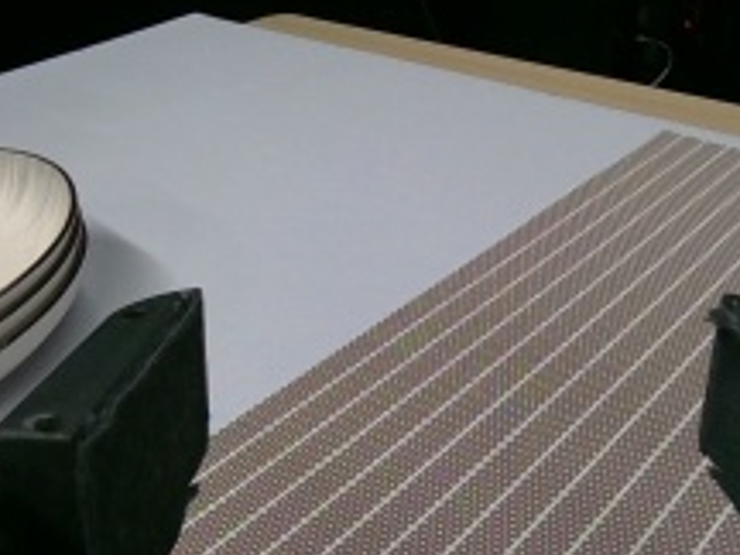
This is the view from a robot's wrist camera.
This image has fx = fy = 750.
[request] Point to the placemat.
[reply] x=614, y=368
[request] What's the z-distance of the spot at x=474, y=354 from the camera? No need to be exact. Don't use digits.
[reply] Two hundred seventy-three millimetres.
[request] Roughly how far is the spot at x=224, y=529 from the spot at x=203, y=512 in the actual scene? No need to be exact. Don't use digits.
[reply] Ten millimetres.
